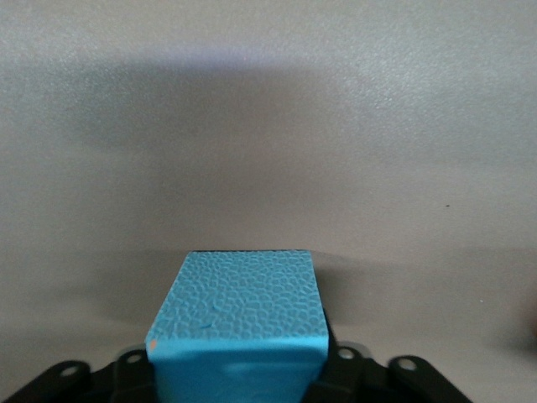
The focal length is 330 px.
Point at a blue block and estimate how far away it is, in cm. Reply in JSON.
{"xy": [237, 335], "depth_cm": 10.6}
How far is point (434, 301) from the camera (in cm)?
16.2
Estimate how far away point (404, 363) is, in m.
0.10
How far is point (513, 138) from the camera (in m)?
0.14
